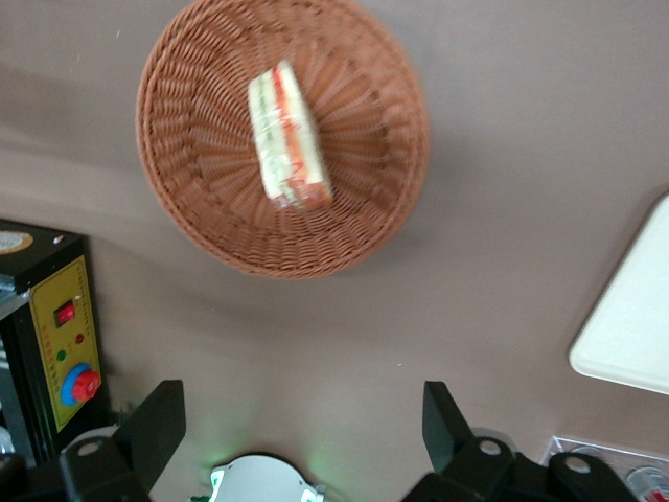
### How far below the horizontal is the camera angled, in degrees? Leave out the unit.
64

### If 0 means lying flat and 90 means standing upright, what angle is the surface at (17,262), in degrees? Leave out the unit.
89

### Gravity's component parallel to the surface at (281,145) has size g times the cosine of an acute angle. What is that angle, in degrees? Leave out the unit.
40

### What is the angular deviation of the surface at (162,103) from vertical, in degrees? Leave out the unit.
30

